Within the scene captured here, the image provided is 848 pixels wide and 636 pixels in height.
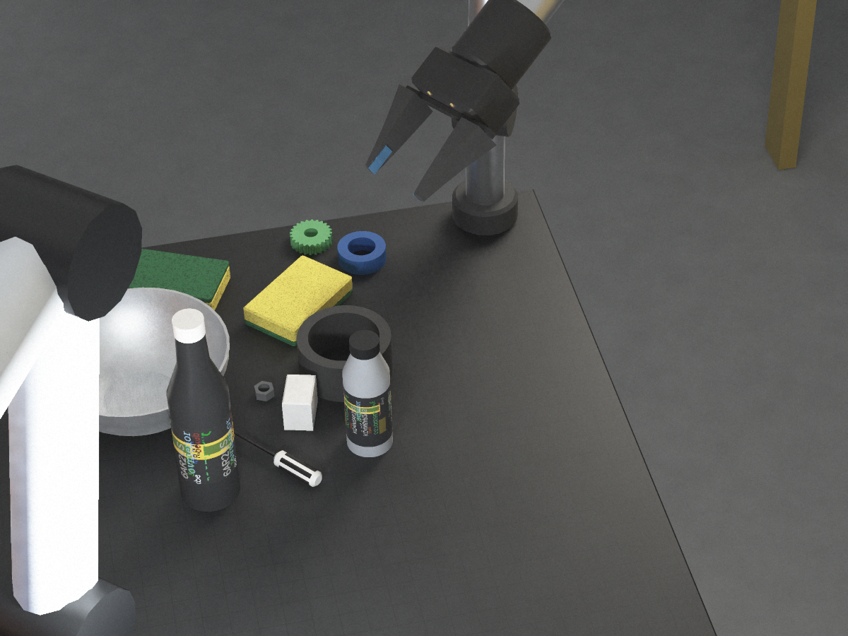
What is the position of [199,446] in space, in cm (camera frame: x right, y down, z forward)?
(-21.7, 12.5, 195.1)

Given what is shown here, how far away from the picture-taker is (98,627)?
1678 mm

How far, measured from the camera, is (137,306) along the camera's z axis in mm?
2169

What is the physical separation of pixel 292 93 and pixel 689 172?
838 millimetres

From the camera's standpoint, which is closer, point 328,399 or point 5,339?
point 5,339

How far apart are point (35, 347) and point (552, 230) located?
7.879 feet

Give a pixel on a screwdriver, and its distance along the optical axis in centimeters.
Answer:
[291, 465], 203.5 centimeters

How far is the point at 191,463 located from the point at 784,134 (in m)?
2.161

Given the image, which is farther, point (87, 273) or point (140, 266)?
point (140, 266)

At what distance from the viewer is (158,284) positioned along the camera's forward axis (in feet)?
7.339

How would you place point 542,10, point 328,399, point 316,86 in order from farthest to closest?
point 316,86 > point 328,399 > point 542,10

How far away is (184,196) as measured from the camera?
3.901 m

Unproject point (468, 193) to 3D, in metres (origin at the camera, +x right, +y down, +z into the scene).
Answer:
(0.051, -0.143, 2.316)

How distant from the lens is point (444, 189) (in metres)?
3.900

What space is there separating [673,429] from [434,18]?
132.8 cm

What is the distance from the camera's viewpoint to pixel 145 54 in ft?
14.003

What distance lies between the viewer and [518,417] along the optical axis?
6.900 ft

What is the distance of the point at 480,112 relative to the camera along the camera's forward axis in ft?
5.996
